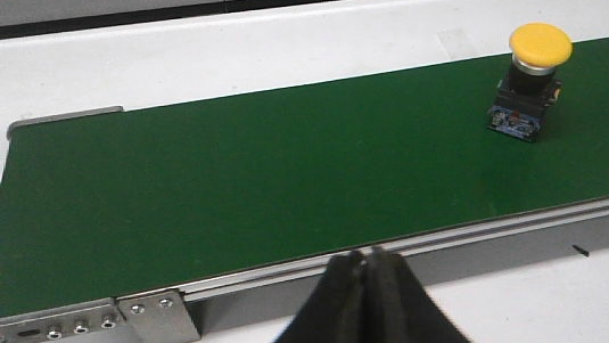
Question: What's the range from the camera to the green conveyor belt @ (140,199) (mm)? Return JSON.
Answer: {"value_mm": 359}

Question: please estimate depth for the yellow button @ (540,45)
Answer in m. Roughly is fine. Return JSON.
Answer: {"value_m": 0.34}

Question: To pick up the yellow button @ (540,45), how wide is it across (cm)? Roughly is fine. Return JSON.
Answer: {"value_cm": 4}

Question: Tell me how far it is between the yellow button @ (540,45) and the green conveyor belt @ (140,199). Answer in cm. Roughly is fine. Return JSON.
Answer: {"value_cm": 27}

